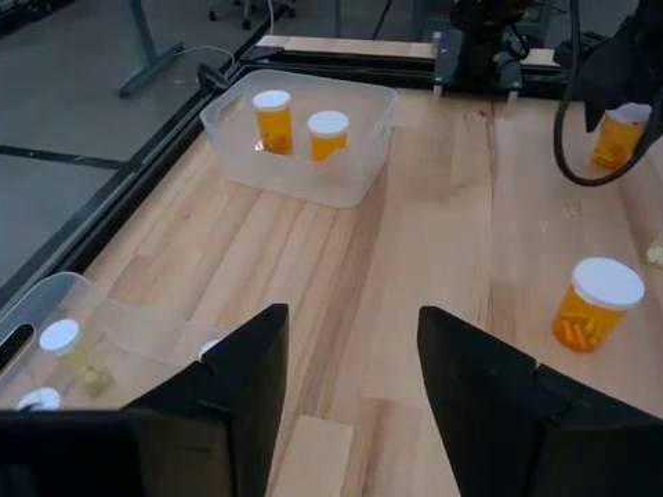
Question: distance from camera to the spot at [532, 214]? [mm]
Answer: I'd say 477 mm.

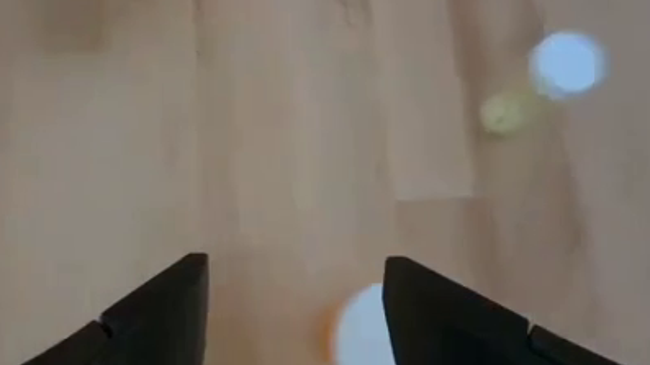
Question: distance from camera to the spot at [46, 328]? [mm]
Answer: I'd say 220 mm.

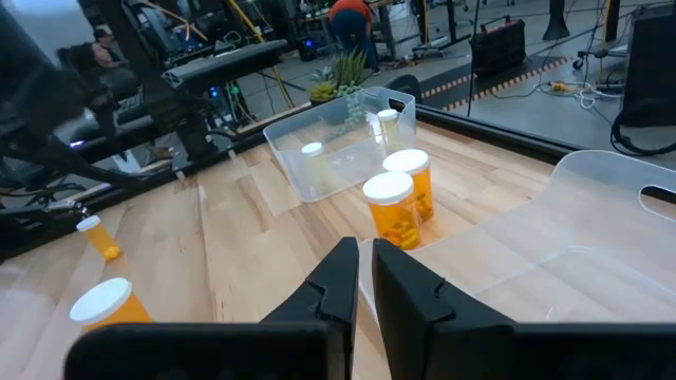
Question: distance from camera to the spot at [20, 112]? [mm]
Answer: I'd say 337 mm.

